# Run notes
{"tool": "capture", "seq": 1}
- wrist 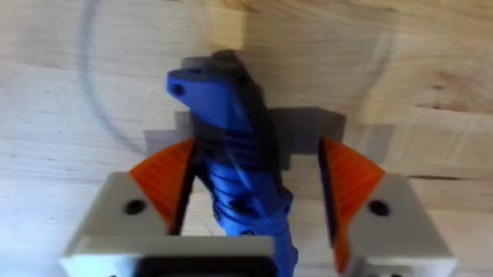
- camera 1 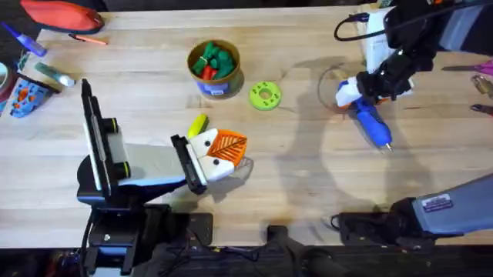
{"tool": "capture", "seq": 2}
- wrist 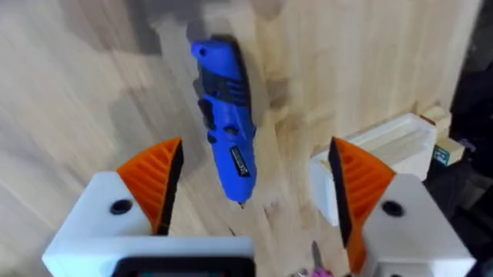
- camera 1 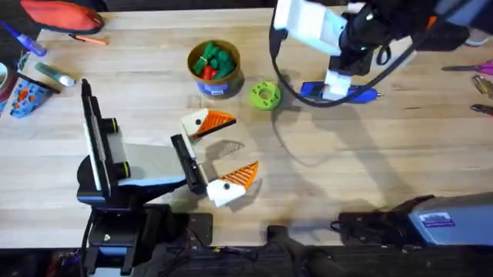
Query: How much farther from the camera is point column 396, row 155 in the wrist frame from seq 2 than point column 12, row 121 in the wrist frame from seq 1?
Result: 22.8 centimetres
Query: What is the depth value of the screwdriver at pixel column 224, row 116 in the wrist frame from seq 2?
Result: 27.9 centimetres
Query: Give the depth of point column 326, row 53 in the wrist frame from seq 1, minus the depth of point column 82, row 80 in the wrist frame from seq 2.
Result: -7.4 centimetres
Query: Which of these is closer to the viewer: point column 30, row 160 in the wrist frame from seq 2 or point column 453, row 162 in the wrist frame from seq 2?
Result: point column 30, row 160 in the wrist frame from seq 2
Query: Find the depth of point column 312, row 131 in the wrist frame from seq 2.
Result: 39.3 centimetres
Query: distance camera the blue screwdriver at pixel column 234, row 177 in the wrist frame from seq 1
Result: 18.5 centimetres
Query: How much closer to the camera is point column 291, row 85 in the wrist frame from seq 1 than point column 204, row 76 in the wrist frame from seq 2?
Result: 7.7 centimetres
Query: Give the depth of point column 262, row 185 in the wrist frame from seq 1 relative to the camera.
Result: 18.8 centimetres
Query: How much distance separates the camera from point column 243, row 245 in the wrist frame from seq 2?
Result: 9.9 centimetres
